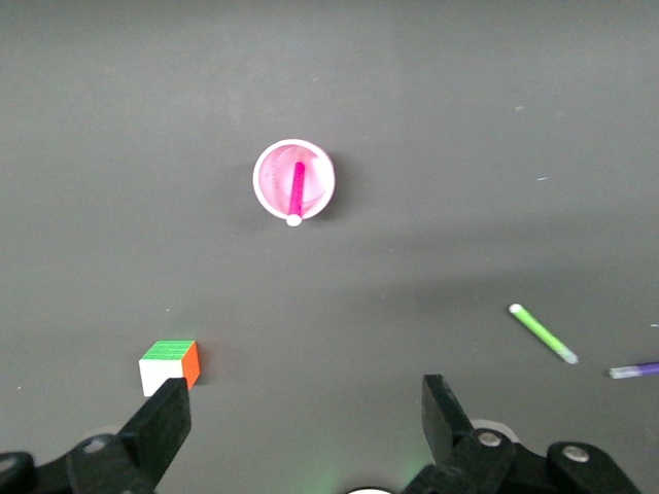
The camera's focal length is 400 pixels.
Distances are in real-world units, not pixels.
(1) What distance separates the spot at pixel <210, 472> from the spot at pixel <73, 247>?
Solution: 43.5 centimeters
(2) What is the depth value of the spot at pixel <37, 187>?
Solution: 55.8 centimeters
(3) Which of the two, the spot at pixel <35, 469> or the spot at pixel <275, 477>, is further from the camera?
Solution: the spot at pixel <275, 477>
(4) Please report the distance between the lens and the spot at pixel <210, 472>.
Solution: 68.2 centimeters
(5) how far the spot at pixel <275, 477> from the spot at pixel <196, 235>
Solution: 43.5 centimeters
